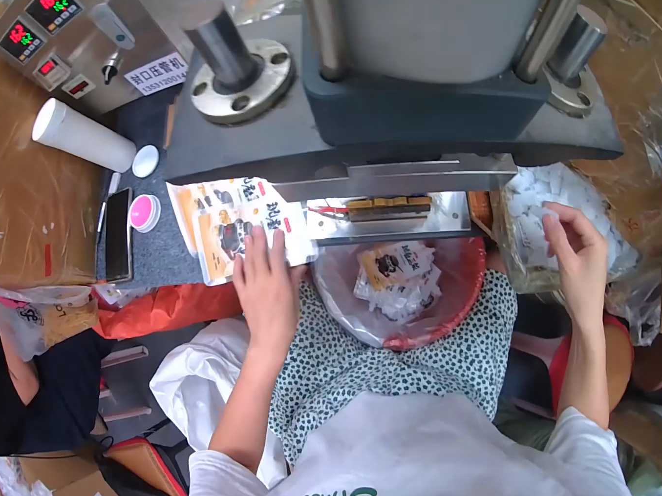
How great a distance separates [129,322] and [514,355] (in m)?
1.171

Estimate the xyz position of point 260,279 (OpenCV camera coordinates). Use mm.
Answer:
(-86, 38, 362)

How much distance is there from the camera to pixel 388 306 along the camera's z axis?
728 mm

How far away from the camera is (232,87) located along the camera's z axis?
0.395ft

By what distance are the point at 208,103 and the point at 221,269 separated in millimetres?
302

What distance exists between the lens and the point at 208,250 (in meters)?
0.389

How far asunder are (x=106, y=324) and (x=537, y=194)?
95.4 centimetres

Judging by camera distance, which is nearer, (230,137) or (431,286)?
(230,137)

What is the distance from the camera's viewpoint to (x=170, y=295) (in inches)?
23.13

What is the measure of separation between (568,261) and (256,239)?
1.178ft

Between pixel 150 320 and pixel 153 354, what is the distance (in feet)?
2.532

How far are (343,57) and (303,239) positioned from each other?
315 millimetres

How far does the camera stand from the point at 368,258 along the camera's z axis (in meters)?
0.700

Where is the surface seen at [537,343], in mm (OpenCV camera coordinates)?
(548, 252, 632)

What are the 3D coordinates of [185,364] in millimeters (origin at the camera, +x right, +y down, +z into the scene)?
(-315, 251, 563)

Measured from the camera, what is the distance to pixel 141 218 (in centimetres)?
40.5

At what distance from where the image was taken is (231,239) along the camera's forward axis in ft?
1.293

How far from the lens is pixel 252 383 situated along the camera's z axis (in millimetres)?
323

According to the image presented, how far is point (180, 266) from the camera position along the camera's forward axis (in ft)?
1.320
